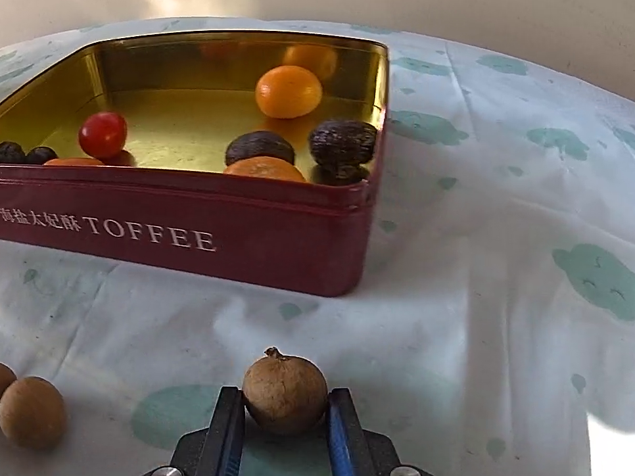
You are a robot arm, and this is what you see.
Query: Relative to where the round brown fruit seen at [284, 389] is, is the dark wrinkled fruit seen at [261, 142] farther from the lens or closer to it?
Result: farther
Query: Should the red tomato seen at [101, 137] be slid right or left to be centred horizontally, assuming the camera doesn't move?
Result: right
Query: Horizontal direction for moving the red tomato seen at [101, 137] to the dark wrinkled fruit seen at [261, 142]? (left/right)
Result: right
